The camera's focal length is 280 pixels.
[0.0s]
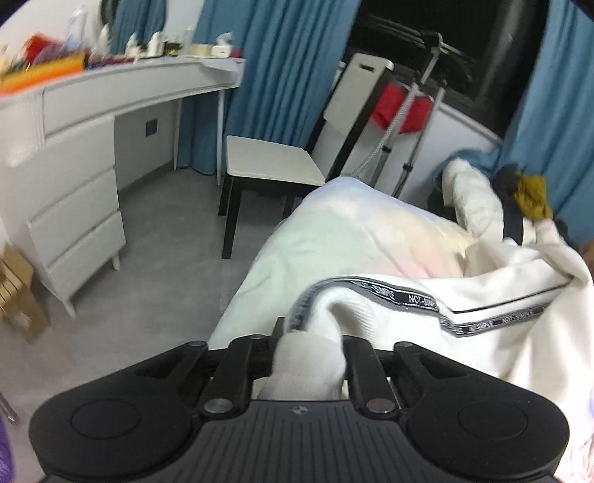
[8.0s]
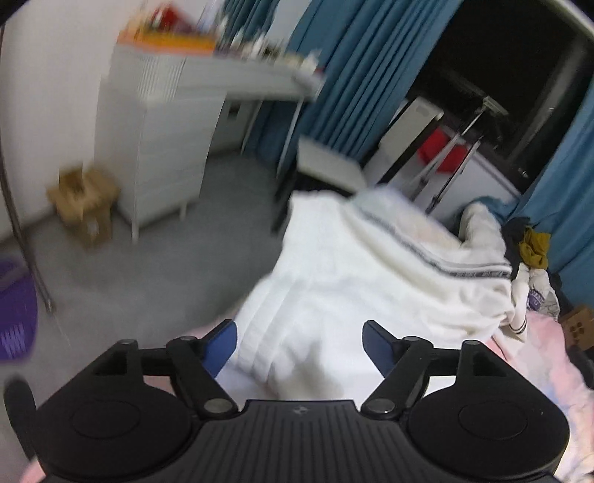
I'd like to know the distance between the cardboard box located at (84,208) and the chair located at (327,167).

Just about 1.197 m.

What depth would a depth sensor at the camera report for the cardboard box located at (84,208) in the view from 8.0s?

It's roughly 0.840 m from the lens.

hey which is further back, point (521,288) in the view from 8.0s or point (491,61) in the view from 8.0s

Point (491,61) in the view from 8.0s.

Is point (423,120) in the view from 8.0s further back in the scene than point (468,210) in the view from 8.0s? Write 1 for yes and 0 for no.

0

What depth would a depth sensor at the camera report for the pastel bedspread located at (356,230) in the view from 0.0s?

Estimated at 0.418 m.

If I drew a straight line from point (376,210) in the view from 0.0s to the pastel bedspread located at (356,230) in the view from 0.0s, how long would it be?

The distance is about 0.075 m.

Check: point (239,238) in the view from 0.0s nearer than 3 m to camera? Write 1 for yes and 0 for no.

1

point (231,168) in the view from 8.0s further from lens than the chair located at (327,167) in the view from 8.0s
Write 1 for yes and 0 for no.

1

